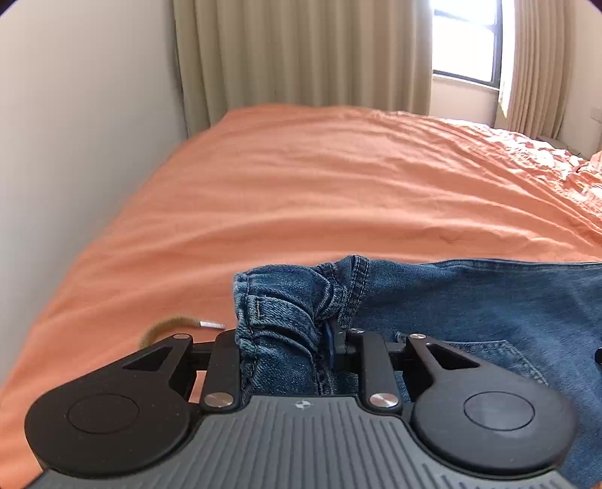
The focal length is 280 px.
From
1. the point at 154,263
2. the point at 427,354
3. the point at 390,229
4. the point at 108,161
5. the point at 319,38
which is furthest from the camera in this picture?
the point at 319,38

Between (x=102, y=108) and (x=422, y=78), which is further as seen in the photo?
(x=422, y=78)

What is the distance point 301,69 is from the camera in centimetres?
125.5

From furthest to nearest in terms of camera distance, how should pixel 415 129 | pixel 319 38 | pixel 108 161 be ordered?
pixel 319 38 > pixel 108 161 > pixel 415 129

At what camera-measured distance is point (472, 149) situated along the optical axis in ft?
2.002

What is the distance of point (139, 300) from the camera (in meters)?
0.243

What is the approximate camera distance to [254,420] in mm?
55

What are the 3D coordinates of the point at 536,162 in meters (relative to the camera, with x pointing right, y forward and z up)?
(0.710, 0.610, 0.276)

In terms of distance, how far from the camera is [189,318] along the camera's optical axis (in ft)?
0.742

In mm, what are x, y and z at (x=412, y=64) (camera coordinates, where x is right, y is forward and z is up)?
(572, 1154, 980)

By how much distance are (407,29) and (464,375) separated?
1.609 m

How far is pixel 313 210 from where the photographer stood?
361mm

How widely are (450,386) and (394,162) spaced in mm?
495

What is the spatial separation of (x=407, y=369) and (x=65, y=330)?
0.993 ft

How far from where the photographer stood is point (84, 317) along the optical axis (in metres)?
0.221

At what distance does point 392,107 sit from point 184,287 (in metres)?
1.477

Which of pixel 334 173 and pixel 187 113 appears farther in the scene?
pixel 187 113

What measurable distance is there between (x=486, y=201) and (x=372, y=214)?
226 mm

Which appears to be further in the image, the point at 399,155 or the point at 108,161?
the point at 108,161

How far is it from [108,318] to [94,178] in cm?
82.5

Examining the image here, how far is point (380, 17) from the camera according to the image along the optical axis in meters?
1.029

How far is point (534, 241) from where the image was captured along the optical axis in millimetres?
329

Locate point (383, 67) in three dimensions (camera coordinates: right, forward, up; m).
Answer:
(0.422, 1.205, 0.967)
